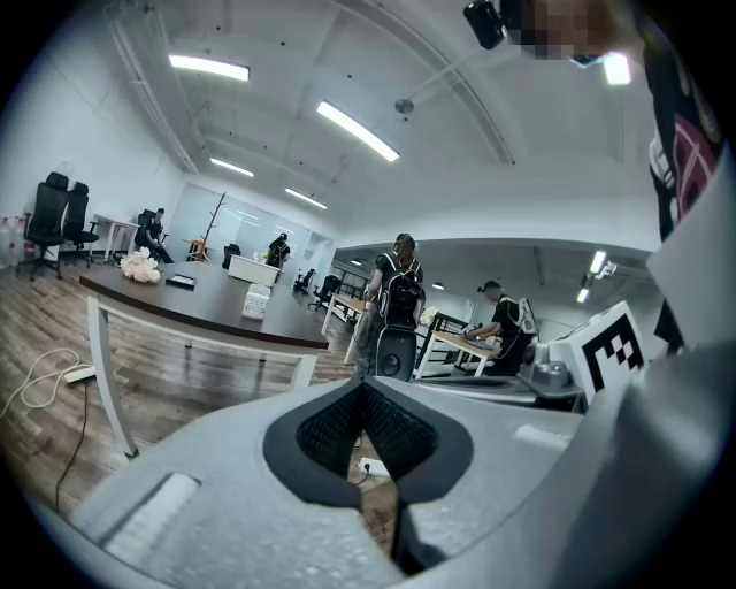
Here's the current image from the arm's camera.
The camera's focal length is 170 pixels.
Input: Next: point (490, 161) or point (478, 388), which is closer to the camera?
Output: point (478, 388)
Input: Tell me how far into the scene point (223, 216) sits, measured from the camera. Measure in metres. Digits only.
Output: 3.95
Input: Checking: how far is point (271, 383) from my camera right now in metres? Digits only.
Output: 1.26
Input: Find the distance between point (490, 161) and point (436, 312). Measure in metres. Digits only.
Output: 2.51
